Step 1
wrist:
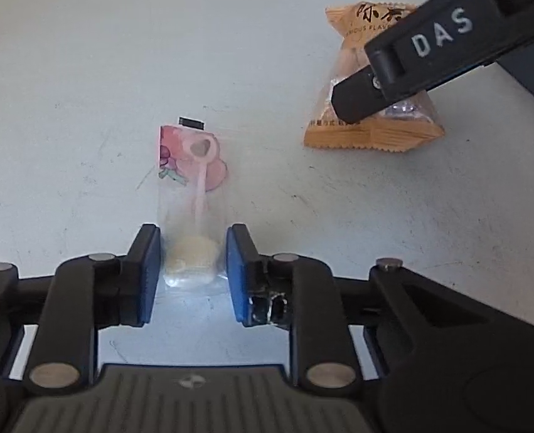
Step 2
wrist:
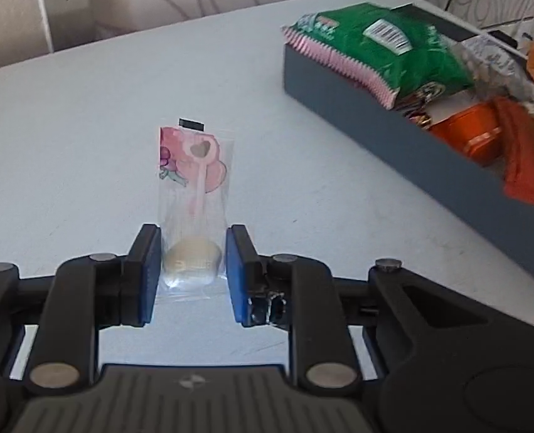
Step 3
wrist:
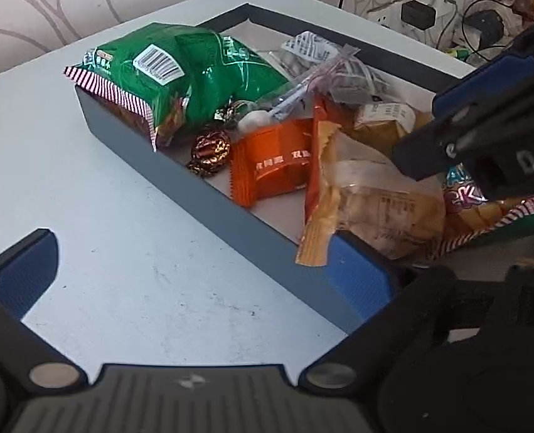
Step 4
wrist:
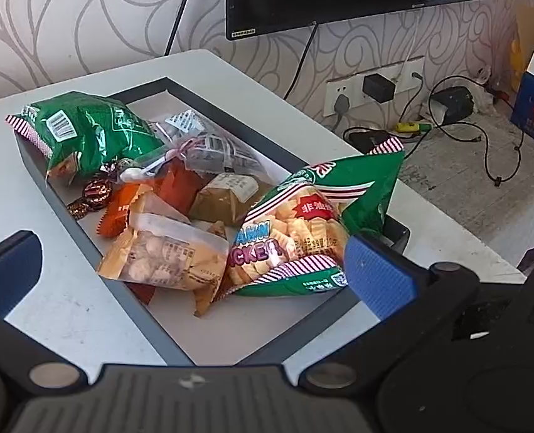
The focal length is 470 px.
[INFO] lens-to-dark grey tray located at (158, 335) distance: 0.256 m
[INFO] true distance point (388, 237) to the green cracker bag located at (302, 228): 0.093 m
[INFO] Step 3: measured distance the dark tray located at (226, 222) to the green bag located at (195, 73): 0.090 m
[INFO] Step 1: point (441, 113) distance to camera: 0.246 m
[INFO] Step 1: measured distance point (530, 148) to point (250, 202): 0.162 m
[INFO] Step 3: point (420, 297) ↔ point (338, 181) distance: 0.104 m
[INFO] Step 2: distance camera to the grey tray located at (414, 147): 0.279 m
